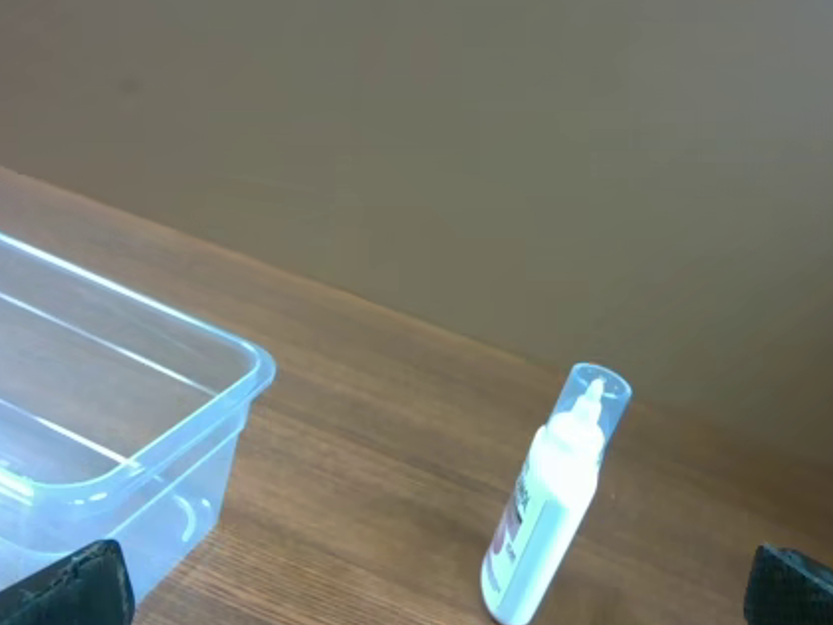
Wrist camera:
Query: How far are the pincers' tips from the white label located at (526,502)? (Unit: m)
Result: 0.225 m.
